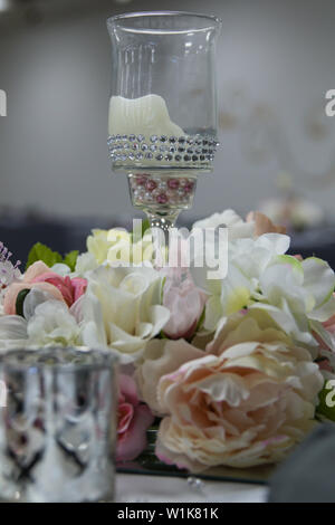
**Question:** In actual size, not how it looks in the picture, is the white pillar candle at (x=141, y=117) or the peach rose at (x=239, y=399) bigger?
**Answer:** The peach rose.

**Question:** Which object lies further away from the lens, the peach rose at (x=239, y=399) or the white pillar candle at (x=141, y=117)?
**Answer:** The white pillar candle.

